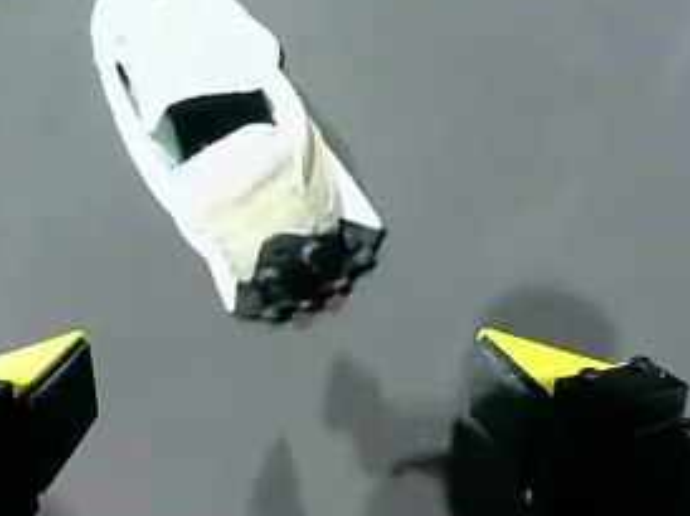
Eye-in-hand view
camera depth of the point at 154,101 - 238 mm.
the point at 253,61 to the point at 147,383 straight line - 188 mm.
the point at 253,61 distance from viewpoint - 243 mm.
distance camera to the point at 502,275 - 265 mm.
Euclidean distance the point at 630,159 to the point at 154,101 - 256 mm.
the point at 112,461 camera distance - 275 mm.
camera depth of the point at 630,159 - 265 mm.
